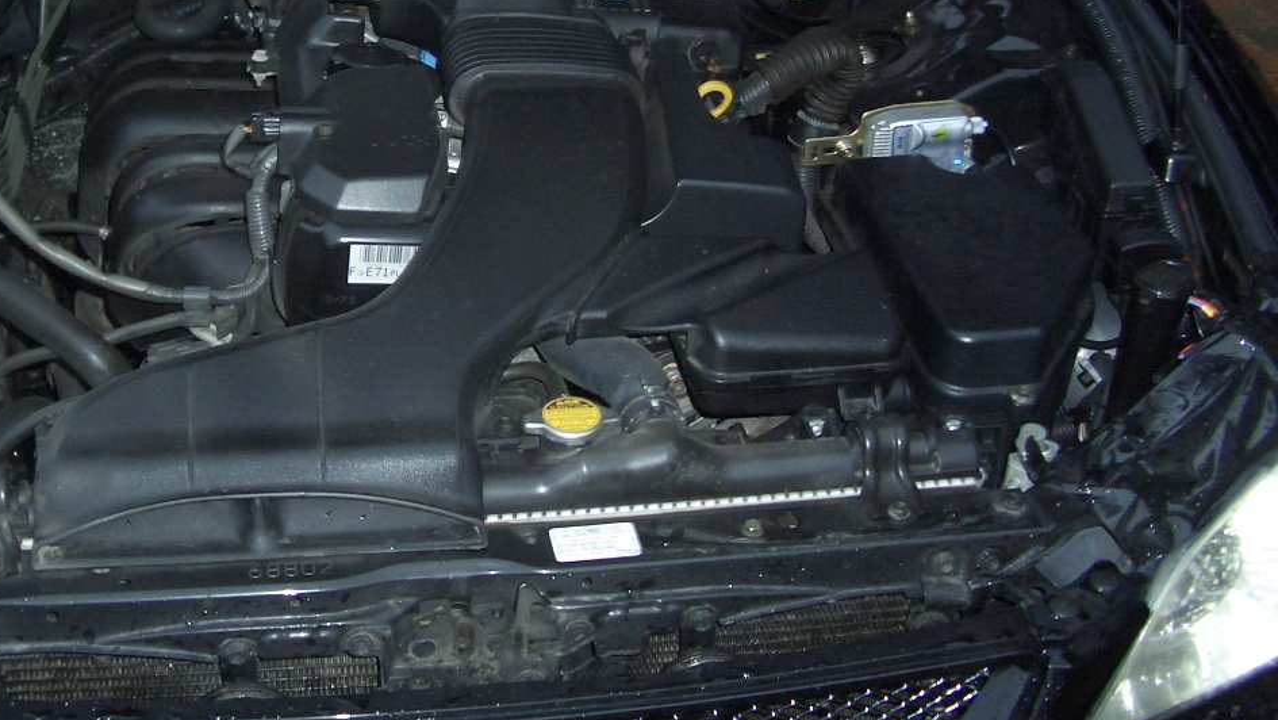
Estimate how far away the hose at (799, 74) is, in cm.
151.0
